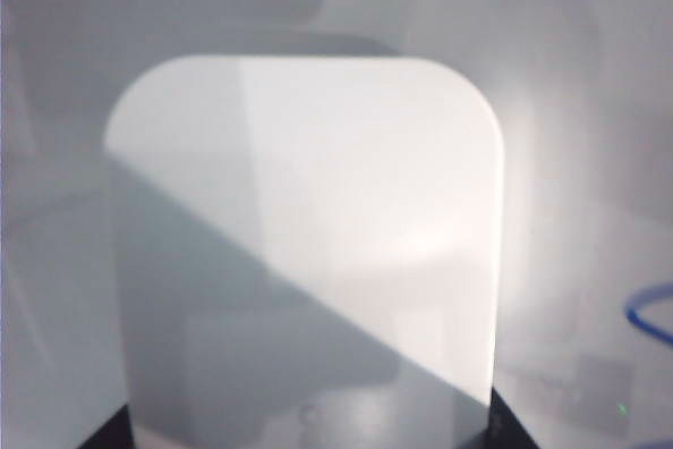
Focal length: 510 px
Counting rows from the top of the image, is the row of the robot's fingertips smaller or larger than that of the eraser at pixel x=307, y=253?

The row number is larger for the robot's fingertips.

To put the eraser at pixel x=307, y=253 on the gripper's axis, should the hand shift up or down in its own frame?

Move the gripper up.

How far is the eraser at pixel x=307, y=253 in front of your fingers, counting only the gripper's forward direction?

It's 0.3 inches.

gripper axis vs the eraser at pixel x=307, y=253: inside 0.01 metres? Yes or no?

no

